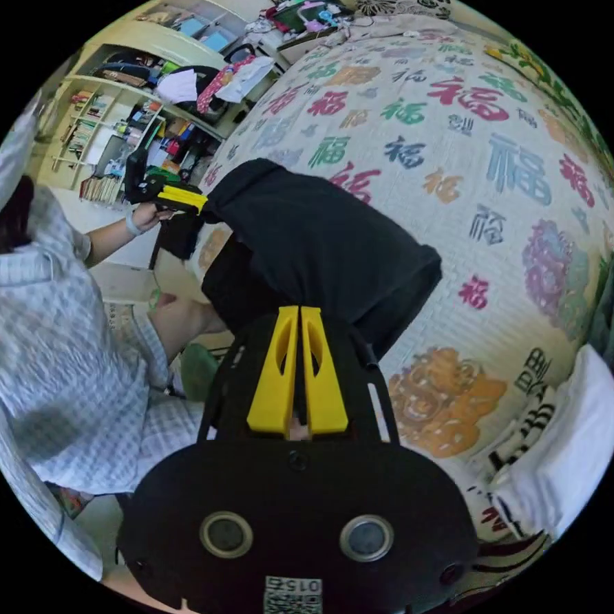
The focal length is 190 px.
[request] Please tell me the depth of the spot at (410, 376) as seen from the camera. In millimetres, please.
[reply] 277
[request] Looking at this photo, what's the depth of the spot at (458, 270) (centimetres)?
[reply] 24.9
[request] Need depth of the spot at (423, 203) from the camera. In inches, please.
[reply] 11.0
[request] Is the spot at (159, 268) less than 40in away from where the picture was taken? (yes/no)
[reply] No
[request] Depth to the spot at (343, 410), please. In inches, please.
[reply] 2.5
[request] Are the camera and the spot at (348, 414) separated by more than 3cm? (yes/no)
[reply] Yes
